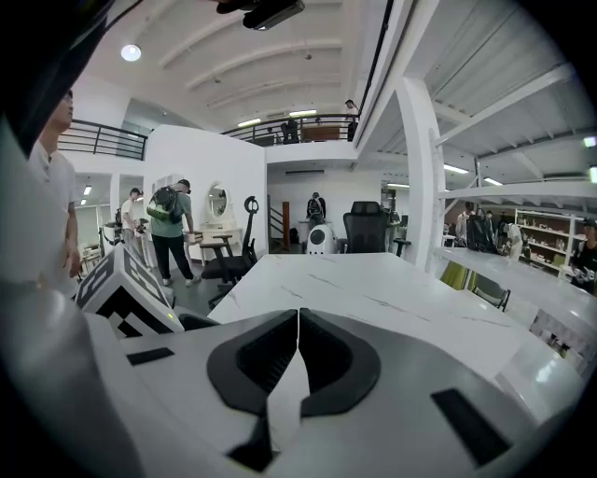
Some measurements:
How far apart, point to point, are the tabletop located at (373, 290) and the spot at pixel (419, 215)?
I'd say 998 mm.

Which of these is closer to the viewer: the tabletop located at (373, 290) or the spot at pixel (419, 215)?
I'd say the tabletop located at (373, 290).

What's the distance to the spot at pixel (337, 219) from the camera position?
Approximately 4349 mm.

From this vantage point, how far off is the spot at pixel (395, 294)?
I'd say 330 mm.

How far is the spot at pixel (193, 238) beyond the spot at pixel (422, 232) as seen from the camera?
My estimate is 1064 mm.

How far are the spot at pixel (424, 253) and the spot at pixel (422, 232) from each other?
175 mm

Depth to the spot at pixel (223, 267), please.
About 1202 mm from the camera.

